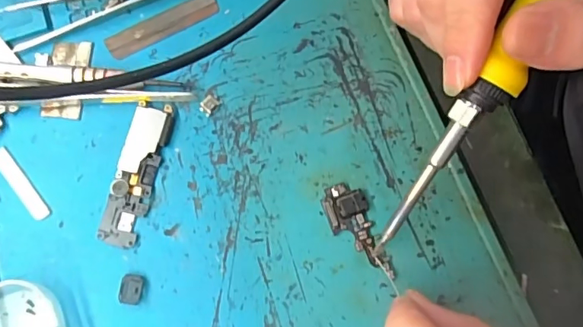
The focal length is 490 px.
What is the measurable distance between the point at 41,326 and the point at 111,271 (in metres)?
0.034

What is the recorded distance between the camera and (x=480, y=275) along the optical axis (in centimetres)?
21.1

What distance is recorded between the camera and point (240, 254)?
0.699 feet

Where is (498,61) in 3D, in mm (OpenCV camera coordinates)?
(74, -37, 174)

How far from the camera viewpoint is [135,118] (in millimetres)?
223

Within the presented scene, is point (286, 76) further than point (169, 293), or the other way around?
point (286, 76)

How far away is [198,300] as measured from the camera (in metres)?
0.208

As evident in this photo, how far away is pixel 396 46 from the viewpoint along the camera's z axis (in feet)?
0.781

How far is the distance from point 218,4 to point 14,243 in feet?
0.474

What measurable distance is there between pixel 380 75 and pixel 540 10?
86mm

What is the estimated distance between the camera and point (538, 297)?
0.695 ft

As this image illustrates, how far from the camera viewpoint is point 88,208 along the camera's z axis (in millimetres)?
217

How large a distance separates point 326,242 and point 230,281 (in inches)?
1.76

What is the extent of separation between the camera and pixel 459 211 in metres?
0.218

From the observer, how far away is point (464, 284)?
21.0cm

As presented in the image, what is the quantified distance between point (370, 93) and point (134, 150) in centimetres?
11.2

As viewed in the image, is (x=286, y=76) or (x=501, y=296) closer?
(x=501, y=296)

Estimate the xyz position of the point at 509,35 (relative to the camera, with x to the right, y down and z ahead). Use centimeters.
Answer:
(7.2, -4.2, 16.0)

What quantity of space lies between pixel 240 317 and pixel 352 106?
0.353 ft

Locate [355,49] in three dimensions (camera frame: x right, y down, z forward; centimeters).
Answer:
(3.1, -5.6, 23.9)

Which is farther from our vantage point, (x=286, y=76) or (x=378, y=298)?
(x=286, y=76)
